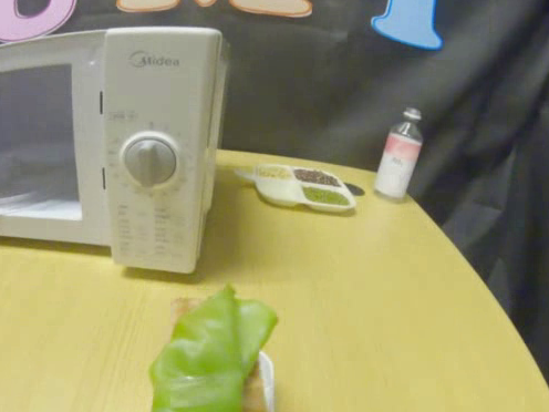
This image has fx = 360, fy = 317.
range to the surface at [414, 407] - 0.251 metres
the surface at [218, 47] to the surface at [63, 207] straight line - 0.256 metres
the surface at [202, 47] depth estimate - 0.238 metres
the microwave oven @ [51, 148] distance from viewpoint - 0.322 metres
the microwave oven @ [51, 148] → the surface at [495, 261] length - 1.064 metres
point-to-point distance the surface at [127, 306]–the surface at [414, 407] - 0.288 metres
